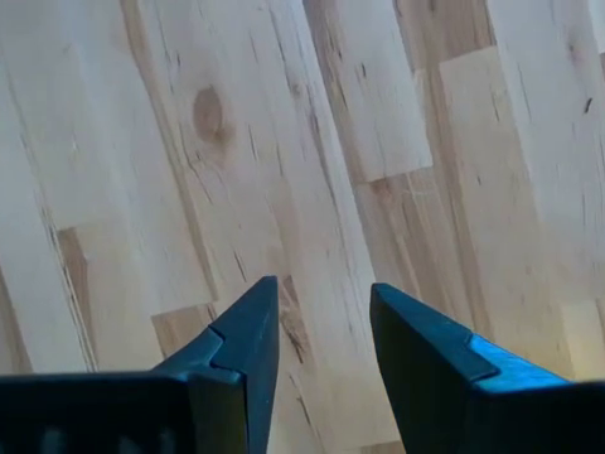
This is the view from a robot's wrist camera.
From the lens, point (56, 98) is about 0.235 m away.
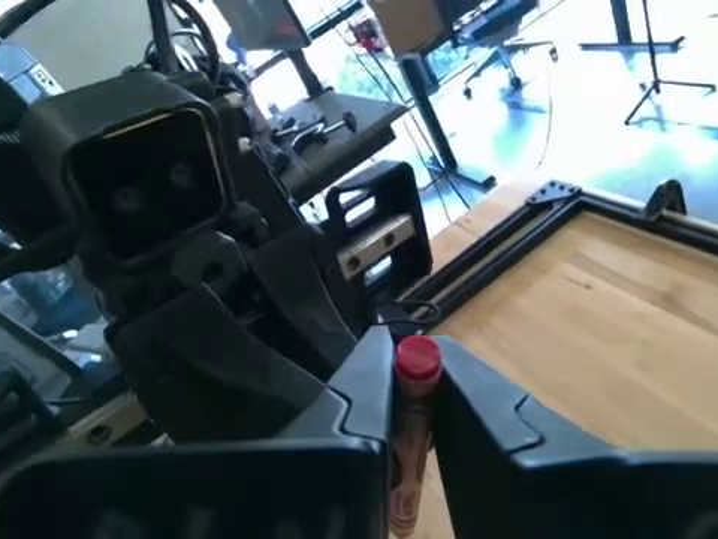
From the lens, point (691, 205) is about 1.757 m away.
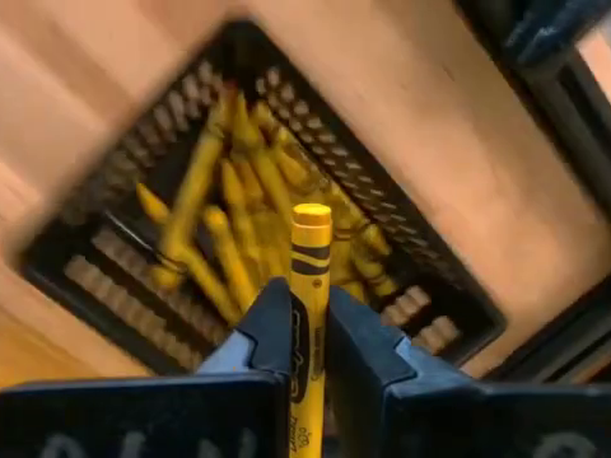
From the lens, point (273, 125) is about 0.170 m away.
